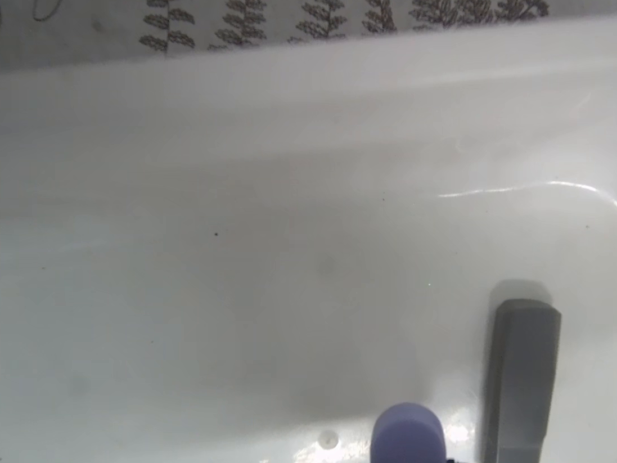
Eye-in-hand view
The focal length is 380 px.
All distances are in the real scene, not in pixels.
- distance between the spot at pixel (314,341) and the spot at pixel (226,354): 2.3 cm
- the spot at pixel (41,396) depth: 11.6 cm
- the spot at pixel (455,9) depth (from camera): 9.6 cm
- depth reading for the spot at pixel (95,373): 11.3 cm
- the spot at pixel (455,9) / the spot at pixel (525,216) distance: 5.3 cm
- the spot at pixel (249,407) distance from viewpoint: 10.9 cm
